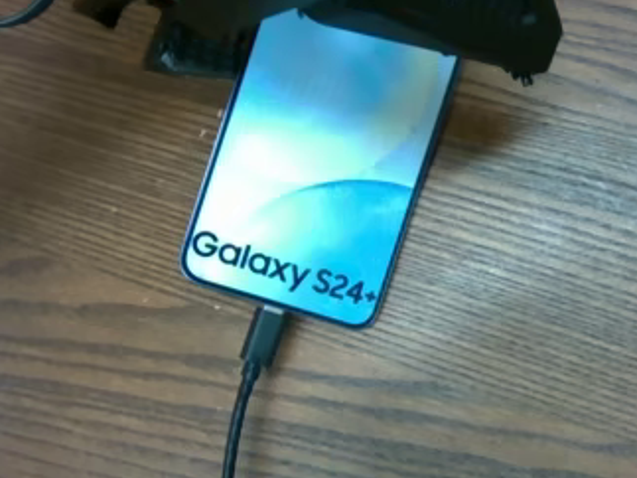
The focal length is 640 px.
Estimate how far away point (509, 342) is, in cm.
23.9
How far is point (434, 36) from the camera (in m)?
0.138
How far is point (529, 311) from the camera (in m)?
0.238
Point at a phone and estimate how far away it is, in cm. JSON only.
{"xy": [332, 123], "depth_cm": 23.7}
